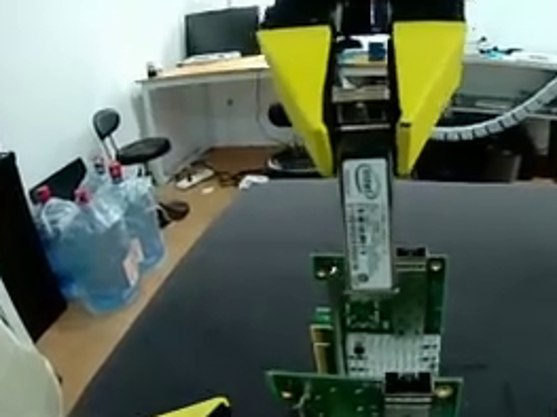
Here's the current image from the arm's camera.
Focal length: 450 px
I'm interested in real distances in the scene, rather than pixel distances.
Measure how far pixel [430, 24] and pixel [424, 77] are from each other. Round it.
about 0.03 m
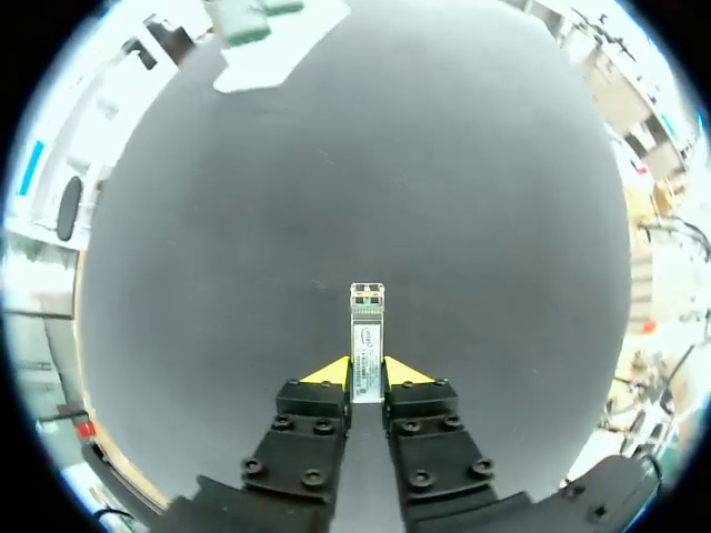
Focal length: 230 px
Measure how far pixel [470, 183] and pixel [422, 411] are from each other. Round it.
about 0.13 m
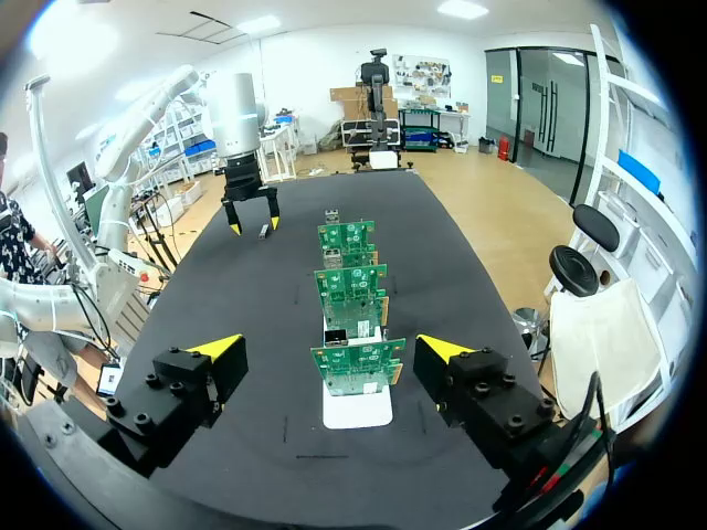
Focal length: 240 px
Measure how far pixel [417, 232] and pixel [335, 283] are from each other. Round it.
about 0.33 m
